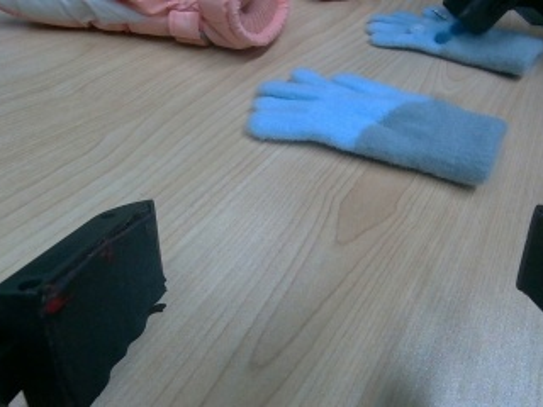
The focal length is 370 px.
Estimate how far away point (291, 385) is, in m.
0.112
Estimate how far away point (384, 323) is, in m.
0.129
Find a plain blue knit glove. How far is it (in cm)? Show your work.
Position in the image: (504, 51)
Edges: (370, 18), (539, 54)
Size in the image = √((539 - 370)² + (54 - 18)²) = 173 px
True size ≈ 13.7 cm
Depth = focal length · true size / size in the image = 370 · 13.7 / 173 = 29.3 cm
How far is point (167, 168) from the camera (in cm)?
17.4
